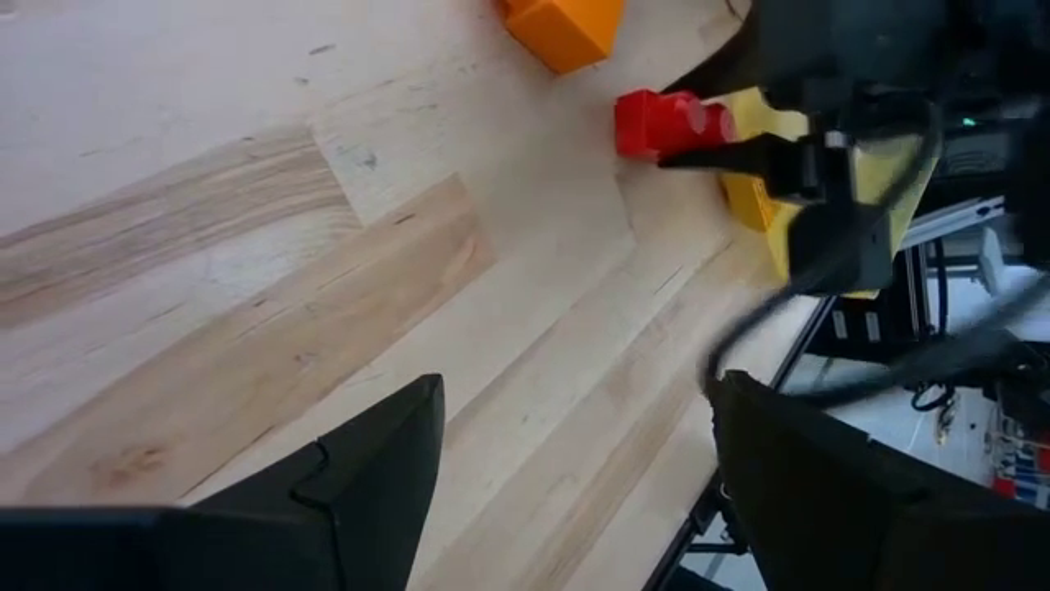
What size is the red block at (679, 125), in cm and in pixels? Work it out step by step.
Real size ≈ 6.3 cm
Edge pixels: (616, 125), (734, 125)
Apparent size = 734 − 616 = 118 px
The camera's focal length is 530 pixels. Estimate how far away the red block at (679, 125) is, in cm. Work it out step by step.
Distance = focal length × real size ÷ apparent size = 530 × 6.3 ÷ 118 = 28.3 cm
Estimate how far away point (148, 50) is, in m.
0.150
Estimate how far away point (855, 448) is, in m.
0.070
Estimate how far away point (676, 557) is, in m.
0.350
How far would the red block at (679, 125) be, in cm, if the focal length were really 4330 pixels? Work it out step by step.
Distance = focal length × real size ÷ apparent size = 4330 × 6.3 ÷ 118 = 231.2 cm
